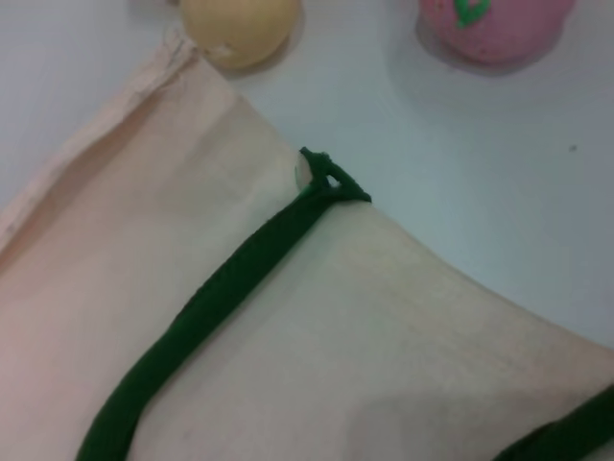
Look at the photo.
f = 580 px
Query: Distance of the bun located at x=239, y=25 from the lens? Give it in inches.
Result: 10.9 in
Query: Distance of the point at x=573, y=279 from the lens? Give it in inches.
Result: 8.7 in
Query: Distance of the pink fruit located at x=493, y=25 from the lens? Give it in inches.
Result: 9.7 in
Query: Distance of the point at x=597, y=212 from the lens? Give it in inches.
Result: 9.0 in
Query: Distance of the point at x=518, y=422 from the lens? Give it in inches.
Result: 8.0 in
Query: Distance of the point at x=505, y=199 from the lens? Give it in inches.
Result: 9.4 in
